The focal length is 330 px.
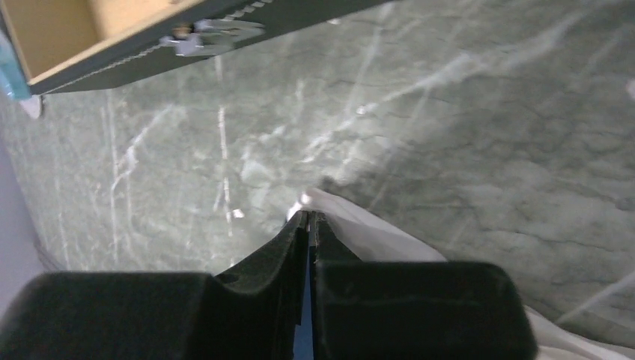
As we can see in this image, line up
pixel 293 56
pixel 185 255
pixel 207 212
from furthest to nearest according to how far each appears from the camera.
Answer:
pixel 185 255
pixel 207 212
pixel 293 56

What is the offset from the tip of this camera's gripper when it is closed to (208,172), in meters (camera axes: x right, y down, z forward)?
(-0.065, -0.023, 0.050)

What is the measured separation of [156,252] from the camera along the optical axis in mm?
282

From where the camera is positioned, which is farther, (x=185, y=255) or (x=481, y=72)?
(x=185, y=255)

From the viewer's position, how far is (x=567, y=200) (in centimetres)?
9.7

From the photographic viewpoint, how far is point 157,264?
289 millimetres

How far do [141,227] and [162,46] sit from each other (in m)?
0.217

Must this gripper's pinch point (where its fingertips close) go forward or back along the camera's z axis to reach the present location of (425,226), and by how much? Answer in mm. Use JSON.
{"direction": "back", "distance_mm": 23}

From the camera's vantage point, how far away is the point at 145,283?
1.32 inches

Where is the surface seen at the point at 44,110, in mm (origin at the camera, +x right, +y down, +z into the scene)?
(-292, -71, 336)

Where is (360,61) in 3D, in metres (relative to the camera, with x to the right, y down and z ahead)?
(0.014, -0.044, 0.121)

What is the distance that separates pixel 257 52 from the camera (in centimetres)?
14.9

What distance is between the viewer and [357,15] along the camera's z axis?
11.7 centimetres

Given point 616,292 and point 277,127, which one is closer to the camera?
point 616,292

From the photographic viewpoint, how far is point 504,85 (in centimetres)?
9.7

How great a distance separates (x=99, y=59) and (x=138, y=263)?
0.240 metres

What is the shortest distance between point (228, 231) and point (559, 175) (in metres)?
0.175

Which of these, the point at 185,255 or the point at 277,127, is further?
the point at 185,255

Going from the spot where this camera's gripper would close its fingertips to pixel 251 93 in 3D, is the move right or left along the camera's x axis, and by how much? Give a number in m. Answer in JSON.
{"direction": "left", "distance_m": 0.029}

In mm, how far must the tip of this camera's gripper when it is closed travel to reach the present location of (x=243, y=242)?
70

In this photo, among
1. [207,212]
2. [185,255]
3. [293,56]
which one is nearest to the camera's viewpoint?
[293,56]

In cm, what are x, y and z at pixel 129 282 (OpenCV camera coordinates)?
(-2.0, 1.1, 3.4)

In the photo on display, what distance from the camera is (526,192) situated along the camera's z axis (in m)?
0.103

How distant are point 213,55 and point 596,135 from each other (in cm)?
15.8

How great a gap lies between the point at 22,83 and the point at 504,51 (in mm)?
429

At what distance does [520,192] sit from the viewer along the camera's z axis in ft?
0.340

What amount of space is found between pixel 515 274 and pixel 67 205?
47.6 centimetres
